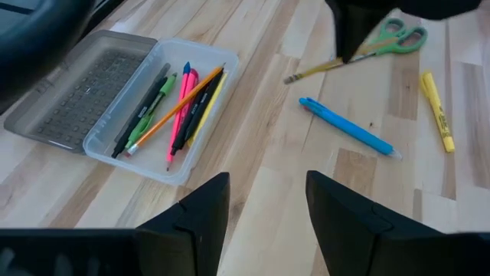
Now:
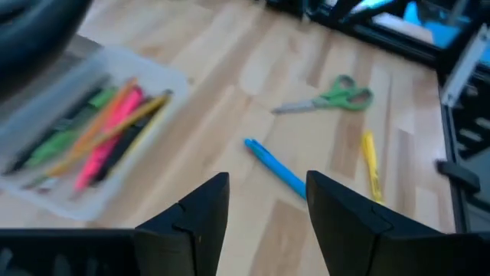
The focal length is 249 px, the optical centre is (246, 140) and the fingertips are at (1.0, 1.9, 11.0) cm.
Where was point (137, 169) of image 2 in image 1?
[209, 138]
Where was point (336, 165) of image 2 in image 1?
[394, 110]
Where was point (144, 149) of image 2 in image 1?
[211, 120]
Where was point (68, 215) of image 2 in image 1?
[164, 181]
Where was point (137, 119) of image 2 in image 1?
[200, 96]
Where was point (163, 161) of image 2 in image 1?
[229, 129]
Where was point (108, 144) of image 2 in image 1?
[182, 121]
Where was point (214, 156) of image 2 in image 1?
[274, 117]
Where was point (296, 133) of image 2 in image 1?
[348, 85]
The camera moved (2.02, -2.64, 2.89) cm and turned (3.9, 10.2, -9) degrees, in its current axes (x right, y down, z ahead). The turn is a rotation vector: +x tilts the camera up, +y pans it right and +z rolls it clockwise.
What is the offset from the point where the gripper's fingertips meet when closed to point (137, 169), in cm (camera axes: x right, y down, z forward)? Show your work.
Same point in image 1: (209, 138)
Lens distortion: small
Without the rotation = (209, 138) rotated by (-3.9, -10.2, 9) degrees = (162, 146)
Disparity in x = 162 - 137 = 25 px
Pixels from centre = 162 - 246 = -84 px
Depth = (focal length · move right - pixels from centre · move ahead) / disparity = (249 · 2.02 - (-84) · 2.89) / 25 = (502.98 - (-242.76)) / 25 = 745.74 / 25 = 29.8 cm
Right of the camera ≈ -13.2 cm
Down from the camera ≈ 3.4 cm
Offset = (right, down, depth) - fingertips = (-13.2, 3.4, 29.8) - (1.0, 1.9, 11.0) = (-14.2, 1.5, 18.8) cm
Between the fingers? no
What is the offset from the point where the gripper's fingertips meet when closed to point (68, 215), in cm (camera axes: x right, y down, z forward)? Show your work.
Same point in image 1: (164, 181)
Lens distortion: small, but the parallax is too slight for a reliable depth
Depth ≈ 24.7 cm
Right of the camera ≈ -18.0 cm
Down from the camera ≈ 7.5 cm
Offset = (right, down, depth) - fingertips = (-18.0, 7.5, 24.7) - (1.0, 1.9, 11.0) = (-19.0, 5.6, 13.7) cm
Between the fingers? no
